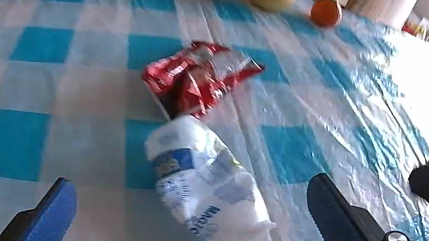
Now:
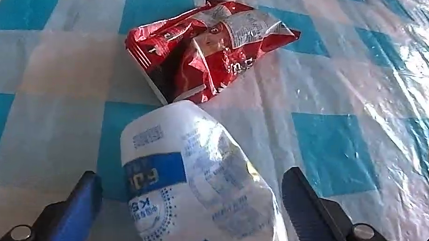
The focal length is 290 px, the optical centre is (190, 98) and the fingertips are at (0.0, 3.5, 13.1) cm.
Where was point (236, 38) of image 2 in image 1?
[218, 72]
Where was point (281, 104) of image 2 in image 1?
[253, 120]
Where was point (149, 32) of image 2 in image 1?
[159, 68]
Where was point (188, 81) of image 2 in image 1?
[188, 103]
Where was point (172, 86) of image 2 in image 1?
[174, 108]
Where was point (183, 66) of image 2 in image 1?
[184, 93]
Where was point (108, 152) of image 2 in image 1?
[132, 155]
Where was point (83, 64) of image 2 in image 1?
[103, 91]
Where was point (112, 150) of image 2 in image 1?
[136, 153]
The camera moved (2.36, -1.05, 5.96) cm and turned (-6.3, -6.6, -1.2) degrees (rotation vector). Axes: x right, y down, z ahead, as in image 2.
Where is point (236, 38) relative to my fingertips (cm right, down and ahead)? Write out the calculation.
In image 1: (218, 72)
Lens distortion: too large to triangulate
Depth ~ 17.0 cm
Right of the camera = (x - centre x) * depth / focal length = (236 - 190) * 17.0 / 290 = 2.7 cm
Down from the camera = (y - centre y) * depth / focal length = (38 - 98) * 17.0 / 290 = -3.5 cm
Offset = (right, down, depth) - fingertips = (2.7, -3.5, 17.0) - (0.0, 3.5, 13.1) = (2.7, -7.0, 3.9) cm
If I closed now, would that point be between the fingertips? no
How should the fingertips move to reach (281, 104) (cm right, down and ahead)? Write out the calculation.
In image 1: (253, 120)
Lens distortion: small
Corrected for the turn = (253, 120) rotated by (6.3, 6.6, 1.2) degrees = (289, 90)
Parallax in y = 90 - 104 = -14 px
Pixels from centre = 90 - 98 = -8 px
Depth = (focal length * move down - pixels from centre * move ahead) / parallax = (290 * (-1.05) - (-8) * 5.96) / (-14) = (-304.5 - (-47.68)) / (-14) = -256.82 / (-14) = 18.3 cm
Right of the camera ~ 6.0 cm
Down from the camera ~ 0.4 cm
Offset = (right, down, depth) - fingertips = (6.0, 0.4, 18.3) - (0.0, 3.5, 13.1) = (6.0, -3.1, 5.2) cm
If I closed now, would that point be between the fingertips? no
